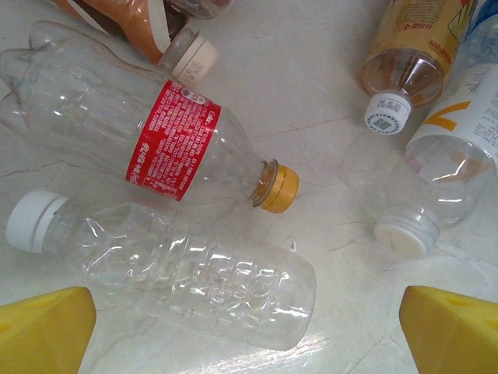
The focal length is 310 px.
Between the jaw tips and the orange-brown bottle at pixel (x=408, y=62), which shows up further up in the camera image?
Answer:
The orange-brown bottle at pixel (x=408, y=62).
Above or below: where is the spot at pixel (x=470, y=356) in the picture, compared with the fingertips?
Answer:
Below.
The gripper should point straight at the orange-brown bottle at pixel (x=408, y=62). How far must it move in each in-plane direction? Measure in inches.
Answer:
Right by 4.8 inches and up by 2.3 inches.
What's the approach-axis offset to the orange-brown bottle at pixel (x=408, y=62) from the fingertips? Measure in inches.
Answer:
Roughly 6.9 inches.
